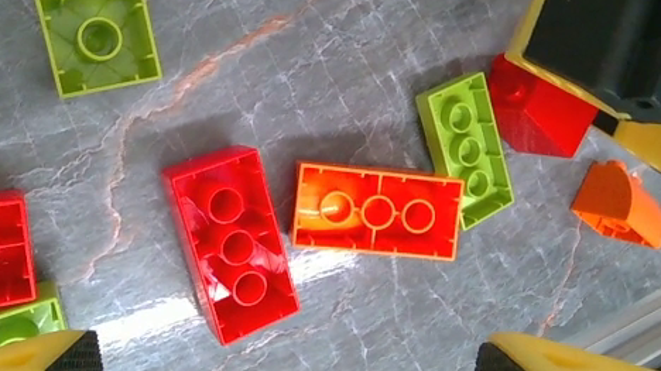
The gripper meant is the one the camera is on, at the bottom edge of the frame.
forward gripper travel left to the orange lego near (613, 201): 17.0cm.
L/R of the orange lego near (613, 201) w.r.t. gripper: Right.
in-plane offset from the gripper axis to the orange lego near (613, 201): Right 16.2cm; down 6.9cm.
